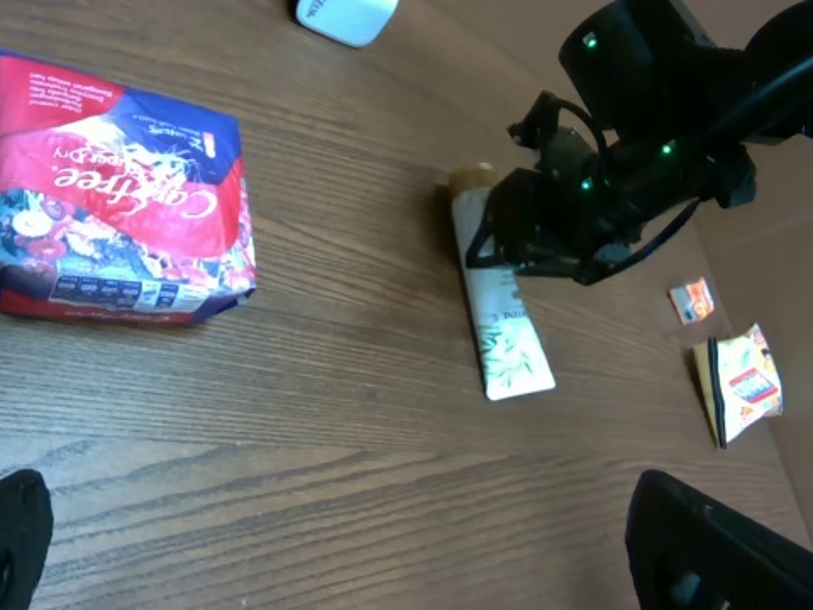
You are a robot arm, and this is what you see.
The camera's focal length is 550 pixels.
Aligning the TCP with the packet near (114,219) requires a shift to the left.
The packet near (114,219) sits 258 mm from the camera.
